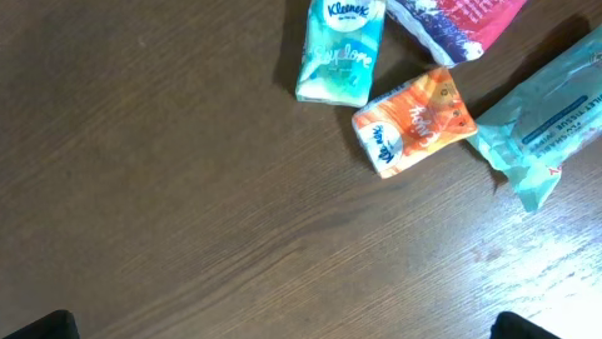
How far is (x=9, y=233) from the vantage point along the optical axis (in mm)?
334

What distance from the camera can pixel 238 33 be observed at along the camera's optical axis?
1.053ft

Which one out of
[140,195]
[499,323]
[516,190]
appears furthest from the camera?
[140,195]

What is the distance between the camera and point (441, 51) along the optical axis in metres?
0.29

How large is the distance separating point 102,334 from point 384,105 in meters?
0.31

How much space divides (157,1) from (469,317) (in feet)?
1.19

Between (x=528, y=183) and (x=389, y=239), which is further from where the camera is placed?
(x=389, y=239)

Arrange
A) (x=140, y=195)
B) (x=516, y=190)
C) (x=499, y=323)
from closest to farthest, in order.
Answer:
(x=499, y=323), (x=516, y=190), (x=140, y=195)

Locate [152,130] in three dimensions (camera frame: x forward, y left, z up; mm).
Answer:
(327, 122, 32)

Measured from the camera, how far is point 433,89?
296mm

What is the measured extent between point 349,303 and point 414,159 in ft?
0.43

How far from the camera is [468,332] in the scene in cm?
34.2

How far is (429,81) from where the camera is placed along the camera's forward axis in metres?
0.30

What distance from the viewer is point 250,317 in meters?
0.34

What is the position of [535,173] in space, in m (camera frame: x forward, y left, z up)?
(0.295, -0.165, -0.003)

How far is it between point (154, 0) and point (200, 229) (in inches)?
7.36

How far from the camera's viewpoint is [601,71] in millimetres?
286

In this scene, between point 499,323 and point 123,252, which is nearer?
point 499,323

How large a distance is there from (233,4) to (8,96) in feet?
0.66

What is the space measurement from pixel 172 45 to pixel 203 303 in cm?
21.5

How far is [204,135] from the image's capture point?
1.073 ft

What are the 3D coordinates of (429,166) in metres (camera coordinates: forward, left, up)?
(0.330, -0.102, 0.002)
